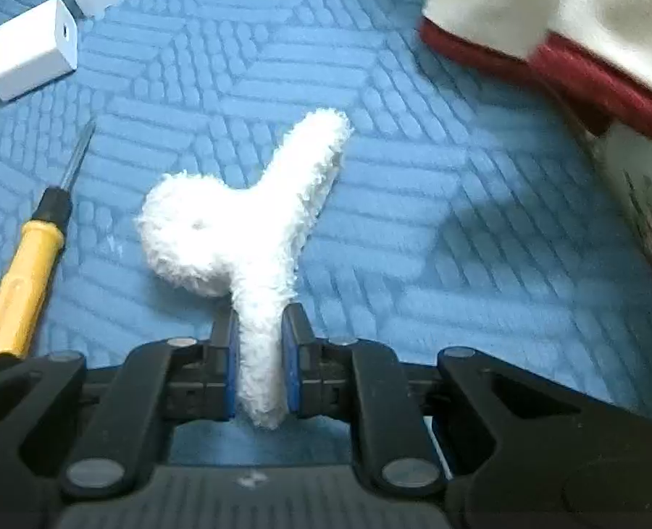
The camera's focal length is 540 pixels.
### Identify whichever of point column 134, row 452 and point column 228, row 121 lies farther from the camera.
point column 228, row 121

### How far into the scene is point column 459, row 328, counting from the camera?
7.4 inches

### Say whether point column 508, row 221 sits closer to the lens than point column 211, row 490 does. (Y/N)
N

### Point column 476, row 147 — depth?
8.4 inches

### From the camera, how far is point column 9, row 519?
1.8 inches

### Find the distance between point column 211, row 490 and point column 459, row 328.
5.6 inches

